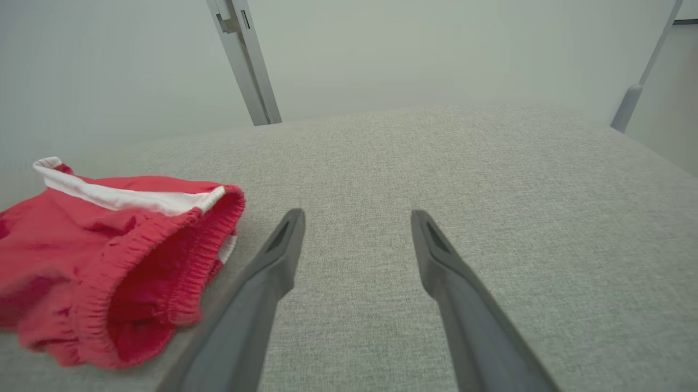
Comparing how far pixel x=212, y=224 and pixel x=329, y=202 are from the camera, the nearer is pixel x=212, y=224.
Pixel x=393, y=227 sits two hundred three millimetres from the camera.
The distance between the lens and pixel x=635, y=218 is one hundred eighty-eight millimetres.
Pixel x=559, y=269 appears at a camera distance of one hundred sixty-five millimetres.
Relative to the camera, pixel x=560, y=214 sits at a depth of one hundred ninety-eight millimetres.
